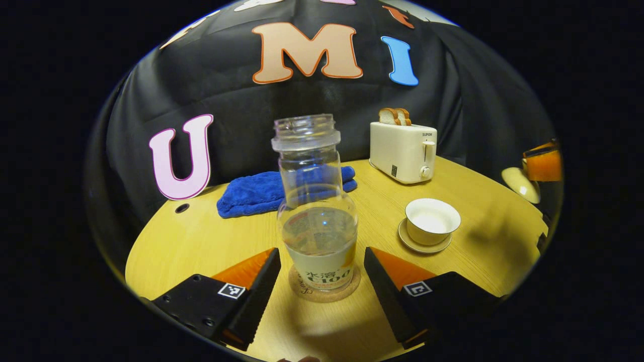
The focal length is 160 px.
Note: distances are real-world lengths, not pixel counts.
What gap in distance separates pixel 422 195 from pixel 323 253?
1.066 ft

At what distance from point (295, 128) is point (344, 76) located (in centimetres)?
47.5

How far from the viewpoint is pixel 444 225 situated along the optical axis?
0.164 metres

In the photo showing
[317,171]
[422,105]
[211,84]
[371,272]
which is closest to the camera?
[317,171]

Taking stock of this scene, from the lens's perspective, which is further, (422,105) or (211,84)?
(422,105)

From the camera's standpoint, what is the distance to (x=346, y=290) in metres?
0.136

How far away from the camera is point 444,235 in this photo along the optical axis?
0.496 ft

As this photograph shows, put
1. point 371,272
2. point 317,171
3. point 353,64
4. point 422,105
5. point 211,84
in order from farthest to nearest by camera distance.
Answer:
point 422,105 → point 353,64 → point 211,84 → point 371,272 → point 317,171

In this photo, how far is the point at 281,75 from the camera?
33.6cm

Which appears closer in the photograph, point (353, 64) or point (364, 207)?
point (364, 207)

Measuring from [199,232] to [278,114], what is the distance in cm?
39.0

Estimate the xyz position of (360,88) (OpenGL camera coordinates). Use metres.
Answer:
(0.126, 0.356, -0.432)

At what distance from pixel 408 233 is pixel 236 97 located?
52.5 cm

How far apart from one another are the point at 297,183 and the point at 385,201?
27.1cm

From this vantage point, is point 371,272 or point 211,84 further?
point 211,84

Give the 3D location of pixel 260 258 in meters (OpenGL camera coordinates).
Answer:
(-0.052, -0.072, -0.116)

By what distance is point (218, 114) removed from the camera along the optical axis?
0.349m

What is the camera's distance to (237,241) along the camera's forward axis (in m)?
0.230

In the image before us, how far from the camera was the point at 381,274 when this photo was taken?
0.094m

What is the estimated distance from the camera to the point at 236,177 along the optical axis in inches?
18.35

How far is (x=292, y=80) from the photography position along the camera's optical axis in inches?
14.02

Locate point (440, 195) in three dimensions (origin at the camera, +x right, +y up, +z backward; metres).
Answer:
(0.287, -0.032, -0.311)

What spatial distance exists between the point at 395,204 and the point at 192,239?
1.348ft
